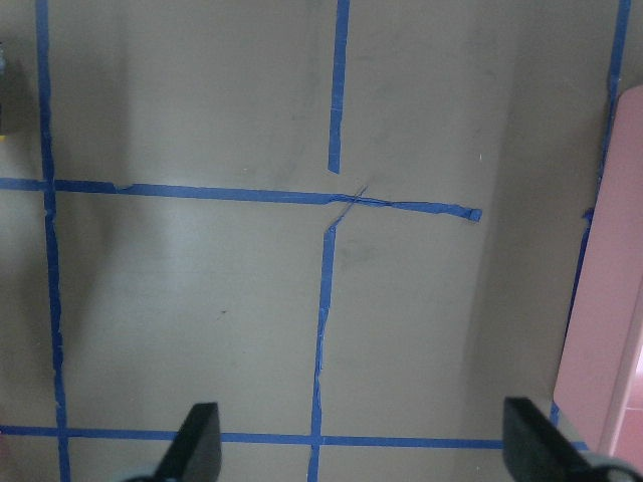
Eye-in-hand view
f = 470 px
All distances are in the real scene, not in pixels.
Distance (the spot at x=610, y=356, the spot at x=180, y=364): 37 cm
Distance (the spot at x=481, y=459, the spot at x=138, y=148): 44 cm
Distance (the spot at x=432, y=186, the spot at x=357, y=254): 9 cm
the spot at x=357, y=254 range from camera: 42 cm
